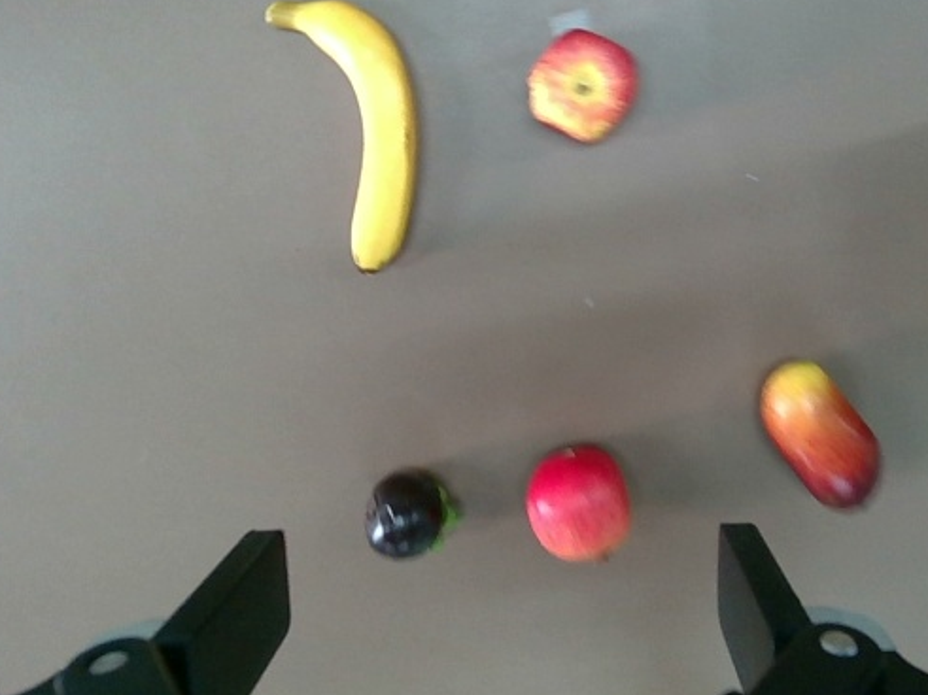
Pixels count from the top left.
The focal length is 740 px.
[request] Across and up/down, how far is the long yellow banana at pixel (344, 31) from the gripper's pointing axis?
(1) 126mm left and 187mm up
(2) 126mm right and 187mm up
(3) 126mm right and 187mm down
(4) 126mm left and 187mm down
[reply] (1)
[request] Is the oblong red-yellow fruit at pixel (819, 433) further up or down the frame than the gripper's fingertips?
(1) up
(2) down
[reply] (1)
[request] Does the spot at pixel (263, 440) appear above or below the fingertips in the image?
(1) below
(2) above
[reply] (2)
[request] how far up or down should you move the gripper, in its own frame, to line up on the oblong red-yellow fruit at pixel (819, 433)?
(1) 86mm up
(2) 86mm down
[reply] (2)
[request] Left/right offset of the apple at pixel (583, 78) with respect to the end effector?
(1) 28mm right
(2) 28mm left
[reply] (1)
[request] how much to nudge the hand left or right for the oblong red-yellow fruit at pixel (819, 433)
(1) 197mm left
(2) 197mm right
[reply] (2)
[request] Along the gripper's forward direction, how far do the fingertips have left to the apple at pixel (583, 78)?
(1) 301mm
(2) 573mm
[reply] (1)
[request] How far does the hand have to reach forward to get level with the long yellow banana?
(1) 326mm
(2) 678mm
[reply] (1)
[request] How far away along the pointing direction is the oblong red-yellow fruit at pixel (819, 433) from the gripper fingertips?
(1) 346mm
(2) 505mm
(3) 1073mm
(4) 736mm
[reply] (1)
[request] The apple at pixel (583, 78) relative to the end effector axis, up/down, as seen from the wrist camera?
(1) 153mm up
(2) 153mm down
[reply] (1)
